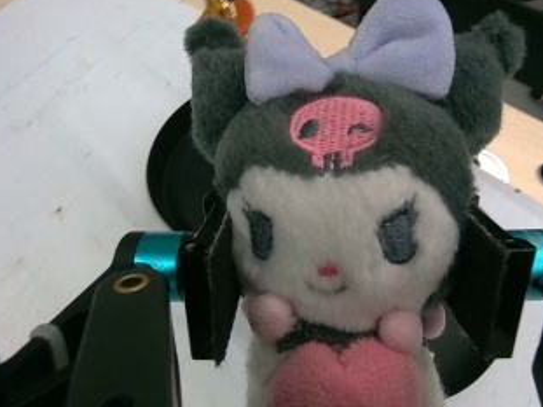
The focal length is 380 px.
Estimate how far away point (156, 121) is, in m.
0.361
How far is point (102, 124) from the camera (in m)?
0.367
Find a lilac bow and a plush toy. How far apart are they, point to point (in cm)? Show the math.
Lilac bow: pixel (398, 53), depth ~ 6.9 cm
Plush toy: pixel (339, 138), depth ~ 6.6 cm
Offset across the image ~ 2.0 cm
Depth offset = 6.9 - 6.6 = 0.3 cm
Total distance = sqrt(offset across the image**2 + depth offset**2) = sqrt(2.0**2 + 0.3**2) = 2.0 cm
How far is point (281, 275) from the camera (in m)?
0.070
